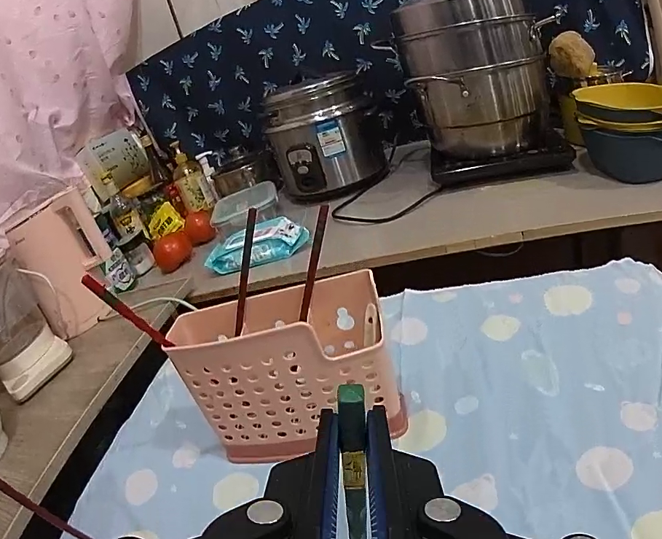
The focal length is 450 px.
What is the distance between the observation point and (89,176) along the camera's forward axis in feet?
3.645

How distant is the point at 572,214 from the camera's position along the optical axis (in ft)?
1.980

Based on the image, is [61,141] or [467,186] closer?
[467,186]

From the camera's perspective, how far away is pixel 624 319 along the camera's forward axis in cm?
41.7

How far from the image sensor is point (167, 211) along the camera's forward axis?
108.3cm

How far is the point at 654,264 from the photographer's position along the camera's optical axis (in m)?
0.672

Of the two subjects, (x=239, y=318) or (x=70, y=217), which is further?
(x=70, y=217)

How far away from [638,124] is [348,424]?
70.9 centimetres

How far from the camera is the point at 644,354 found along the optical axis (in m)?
0.363

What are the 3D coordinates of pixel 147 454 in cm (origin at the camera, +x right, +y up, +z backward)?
(-21.3, -20.5, -45.6)

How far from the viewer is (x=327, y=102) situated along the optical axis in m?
0.903

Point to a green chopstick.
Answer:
(355, 521)

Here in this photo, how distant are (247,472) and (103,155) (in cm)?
105.5

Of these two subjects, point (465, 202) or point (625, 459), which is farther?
point (465, 202)

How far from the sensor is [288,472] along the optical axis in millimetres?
91

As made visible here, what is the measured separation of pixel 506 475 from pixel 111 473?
42.4 cm

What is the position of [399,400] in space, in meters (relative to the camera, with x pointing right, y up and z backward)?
(0.061, -0.116, -0.389)

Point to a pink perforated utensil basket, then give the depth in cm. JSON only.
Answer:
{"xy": [279, 375], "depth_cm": 36.0}

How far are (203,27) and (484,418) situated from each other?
3.927 feet
